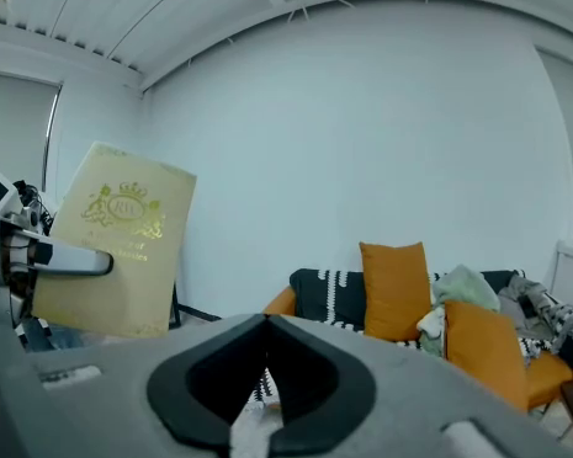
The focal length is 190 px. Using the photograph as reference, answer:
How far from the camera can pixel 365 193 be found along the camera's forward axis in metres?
1.04

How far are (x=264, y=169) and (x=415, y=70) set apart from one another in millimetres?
1227

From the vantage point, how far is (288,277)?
4.058ft

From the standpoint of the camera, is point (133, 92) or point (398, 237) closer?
point (398, 237)

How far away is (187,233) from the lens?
1.53 meters

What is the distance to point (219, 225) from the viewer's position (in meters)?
1.40

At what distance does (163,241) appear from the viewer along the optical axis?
203 mm

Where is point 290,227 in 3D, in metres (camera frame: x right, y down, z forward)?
(0.025, -0.011, 1.213)

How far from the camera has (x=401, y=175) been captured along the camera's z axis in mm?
966

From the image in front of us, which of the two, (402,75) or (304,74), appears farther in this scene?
(304,74)

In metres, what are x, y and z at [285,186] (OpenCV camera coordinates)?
(-0.006, -0.278, 1.206)

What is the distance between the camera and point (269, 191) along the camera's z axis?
4.084ft

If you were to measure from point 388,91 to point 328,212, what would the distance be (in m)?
0.87

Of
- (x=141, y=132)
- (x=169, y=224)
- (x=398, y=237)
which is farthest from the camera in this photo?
(x=141, y=132)

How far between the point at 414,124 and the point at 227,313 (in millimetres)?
1890

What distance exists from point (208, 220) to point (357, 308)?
1.23 meters

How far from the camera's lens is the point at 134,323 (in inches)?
6.49

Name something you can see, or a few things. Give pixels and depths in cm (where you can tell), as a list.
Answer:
- sofa [545, 379]
- book [116, 240]: 16.7 cm
